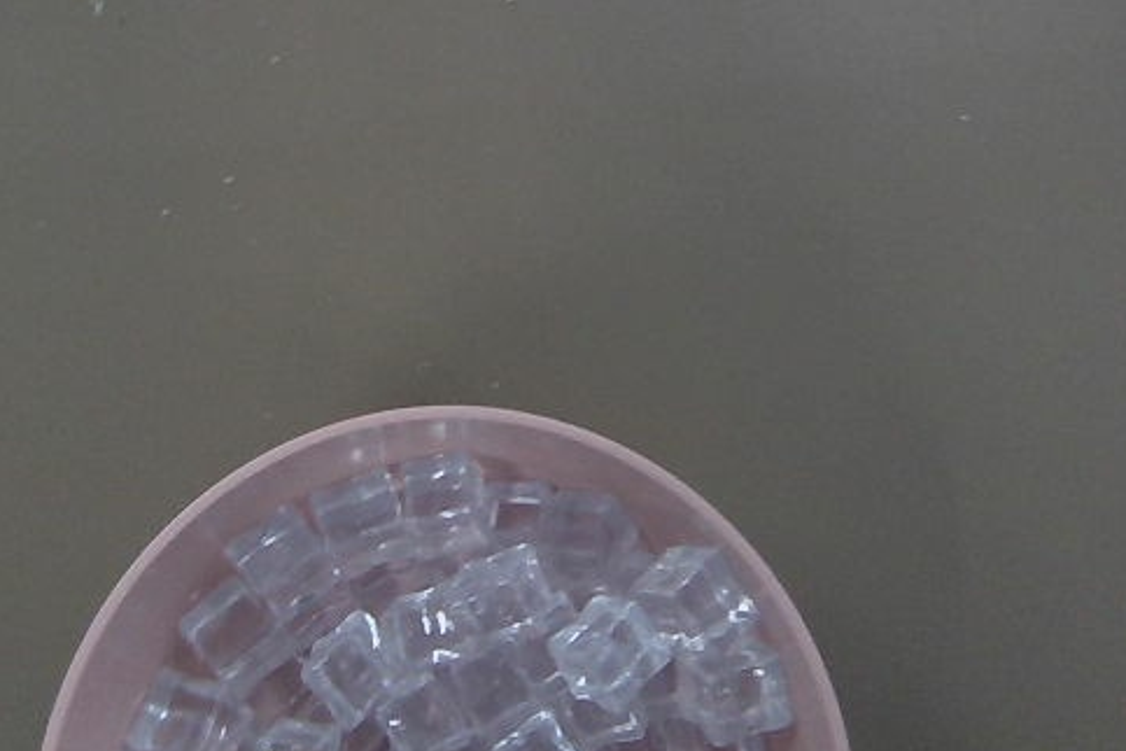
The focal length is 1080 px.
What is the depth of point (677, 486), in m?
0.298
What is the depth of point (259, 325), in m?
0.372
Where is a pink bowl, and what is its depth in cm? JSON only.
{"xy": [131, 637], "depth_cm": 27.2}
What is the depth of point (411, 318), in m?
0.376
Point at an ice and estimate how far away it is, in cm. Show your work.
Location: (607, 651)
Edge pixels: (571, 690), (645, 616)
Size in the image = sqrt((645 - 571)^2 + (690 - 616)^2) = 105 px
True size: about 2.9 cm
Depth = focal length * true size / size in the image = 1080 * 2.9 / 105 = 29.8 cm
